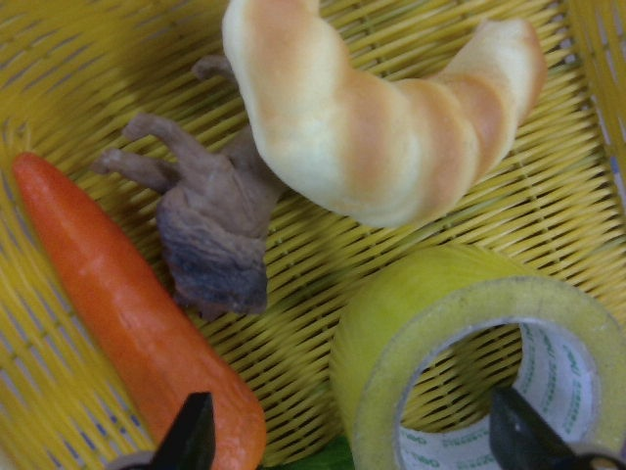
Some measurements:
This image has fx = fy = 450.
the surface at (367,86) depth from viewpoint:
131 mm
the surface at (537,383) depth:
206 mm
depth to the surface at (52,320):
161 mm
